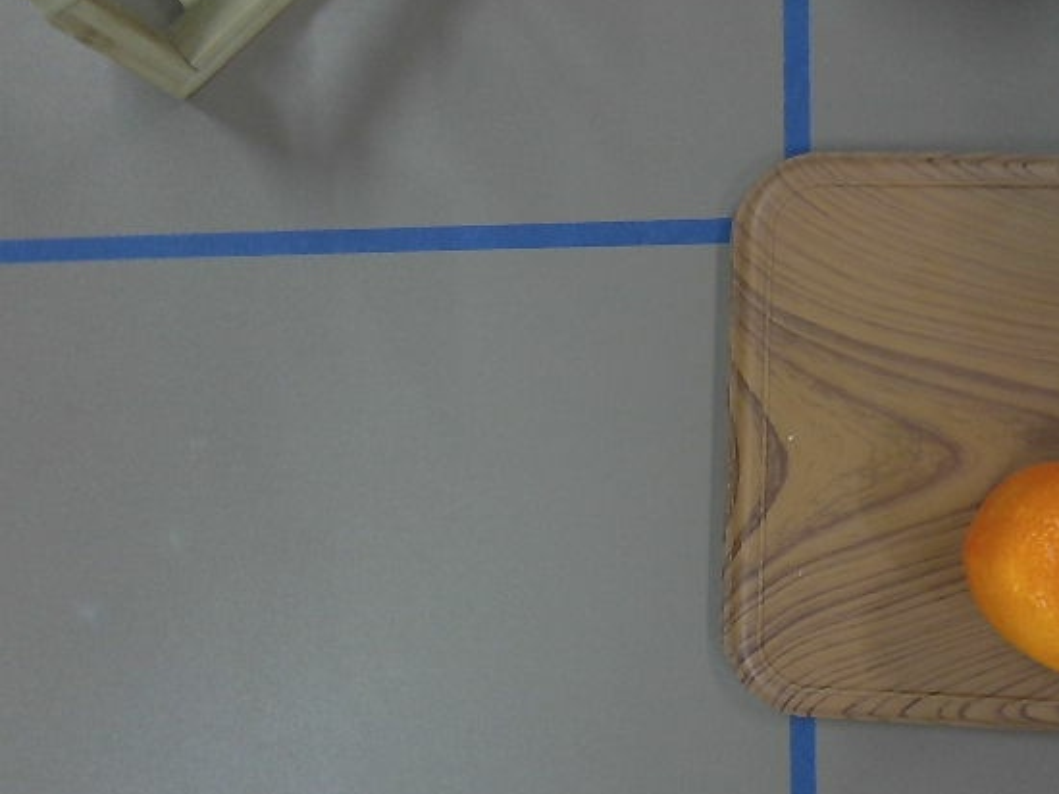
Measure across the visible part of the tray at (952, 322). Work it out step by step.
Physical size ≈ 21.3 cm
Edges: (977, 724), (981, 157)
Size in the image = √((981 - 977)² + (724 - 157)²) = 567 px
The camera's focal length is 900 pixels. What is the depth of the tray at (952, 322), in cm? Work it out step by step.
Distance = focal length · physical size / size in the image = 900 · 21.3 / 567 = 33.8 cm
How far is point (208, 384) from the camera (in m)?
0.375
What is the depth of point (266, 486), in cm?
37.3
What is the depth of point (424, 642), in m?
0.367
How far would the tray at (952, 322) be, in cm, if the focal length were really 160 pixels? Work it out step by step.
Distance = focal length · physical size / size in the image = 160 · 21.3 / 567 = 6.0 cm
